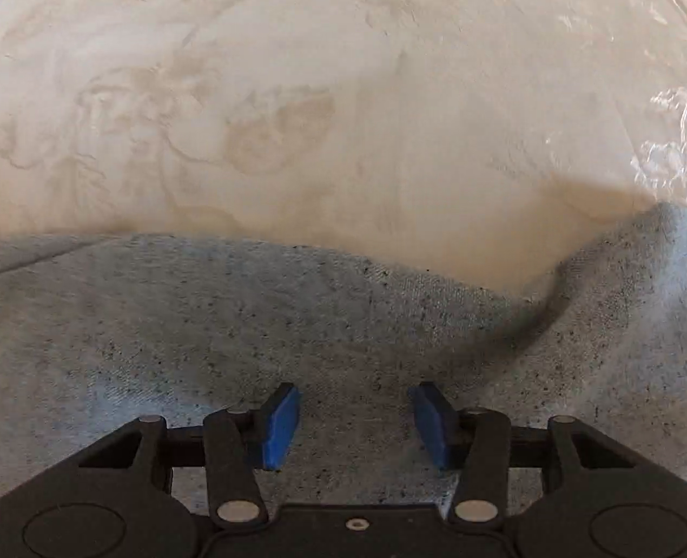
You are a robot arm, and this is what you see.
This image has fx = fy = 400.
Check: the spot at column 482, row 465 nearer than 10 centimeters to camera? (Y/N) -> Y
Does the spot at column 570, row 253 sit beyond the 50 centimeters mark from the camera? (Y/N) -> N
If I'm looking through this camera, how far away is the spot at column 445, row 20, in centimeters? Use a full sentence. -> The spot at column 445, row 20 has a depth from the camera of 23.5 centimeters.
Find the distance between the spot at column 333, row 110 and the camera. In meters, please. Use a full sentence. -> The distance from the camera to the spot at column 333, row 110 is 0.211 meters.
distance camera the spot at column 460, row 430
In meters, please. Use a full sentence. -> The depth of the spot at column 460, row 430 is 0.097 meters.
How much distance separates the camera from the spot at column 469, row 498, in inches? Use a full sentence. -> The spot at column 469, row 498 is at a depth of 2.3 inches.
